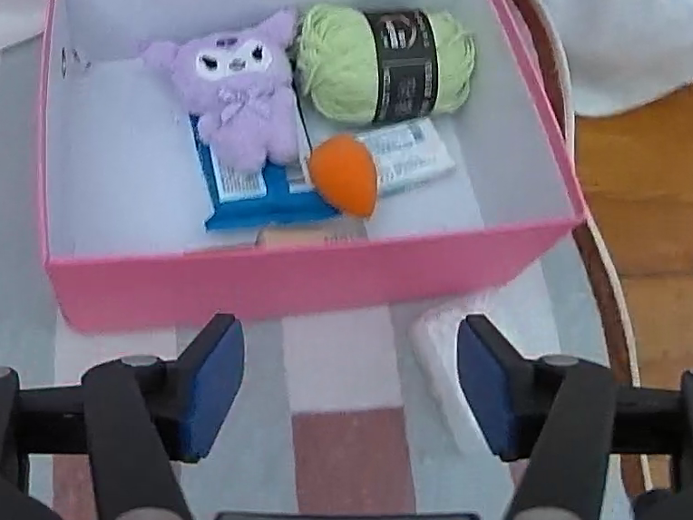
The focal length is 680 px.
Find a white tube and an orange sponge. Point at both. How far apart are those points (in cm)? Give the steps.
White tube: pixel (415, 157), depth ~ 45.7 cm
Orange sponge: pixel (347, 175), depth ~ 40.5 cm
Difference in the image plane ~ 4.8 cm
Depth difference = 45.7 - 40.5 = 5.2 cm
Distance = sqrt(difference in the image plane**2 + depth difference**2) = sqrt(4.8**2 + 5.2**2) = 7.1 cm
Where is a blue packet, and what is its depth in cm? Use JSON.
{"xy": [248, 202], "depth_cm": 40.8}
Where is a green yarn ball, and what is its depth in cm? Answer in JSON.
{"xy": [384, 62], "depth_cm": 43.6}
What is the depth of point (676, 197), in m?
0.547
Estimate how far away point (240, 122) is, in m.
0.404
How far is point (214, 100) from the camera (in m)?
0.414
